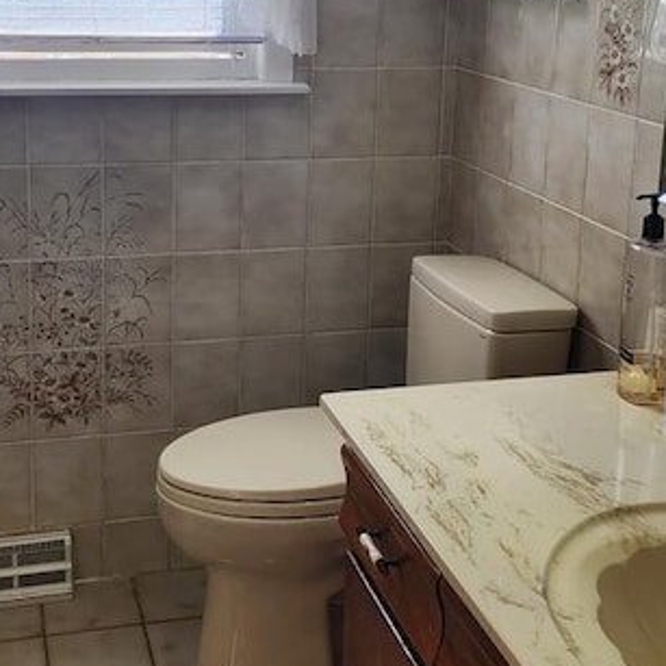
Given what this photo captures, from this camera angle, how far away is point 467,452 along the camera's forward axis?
1793 millimetres

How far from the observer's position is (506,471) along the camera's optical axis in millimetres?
1735

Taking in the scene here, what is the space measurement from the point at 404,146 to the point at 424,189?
0.38ft

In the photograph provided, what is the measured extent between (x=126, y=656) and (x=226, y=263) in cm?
88

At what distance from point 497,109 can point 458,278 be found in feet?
1.33

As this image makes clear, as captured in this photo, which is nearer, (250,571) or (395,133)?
(250,571)

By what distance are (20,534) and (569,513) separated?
1672 millimetres

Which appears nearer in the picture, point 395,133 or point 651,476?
point 651,476

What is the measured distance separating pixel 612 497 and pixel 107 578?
1.66 metres

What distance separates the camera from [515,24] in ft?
8.43

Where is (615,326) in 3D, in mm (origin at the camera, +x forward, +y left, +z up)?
(2287, -508, 14)

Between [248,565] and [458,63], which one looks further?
[458,63]

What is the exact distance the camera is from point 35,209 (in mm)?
2705

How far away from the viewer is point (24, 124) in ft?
8.64

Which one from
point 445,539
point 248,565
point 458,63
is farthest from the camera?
point 458,63

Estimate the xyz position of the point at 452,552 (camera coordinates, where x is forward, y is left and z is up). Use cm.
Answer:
(152, -14, -26)

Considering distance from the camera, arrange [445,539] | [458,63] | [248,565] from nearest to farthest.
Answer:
[445,539] < [248,565] < [458,63]

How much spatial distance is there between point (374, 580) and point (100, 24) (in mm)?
1383

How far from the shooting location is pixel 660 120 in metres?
2.09

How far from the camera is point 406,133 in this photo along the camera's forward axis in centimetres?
290

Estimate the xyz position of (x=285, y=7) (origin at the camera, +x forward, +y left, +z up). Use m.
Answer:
(2.65, 0.10, 0.70)

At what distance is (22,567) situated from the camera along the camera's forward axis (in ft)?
9.58

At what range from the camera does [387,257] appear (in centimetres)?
298
